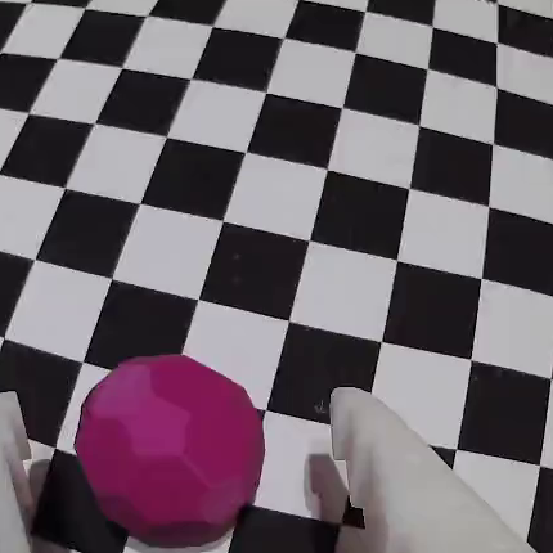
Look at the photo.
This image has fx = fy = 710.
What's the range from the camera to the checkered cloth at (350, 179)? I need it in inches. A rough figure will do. 7 in.
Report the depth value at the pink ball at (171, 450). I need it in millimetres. 107 mm.
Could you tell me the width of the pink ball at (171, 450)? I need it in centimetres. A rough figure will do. 3 cm.
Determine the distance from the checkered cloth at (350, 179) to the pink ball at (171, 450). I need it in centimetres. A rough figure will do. 9 cm.
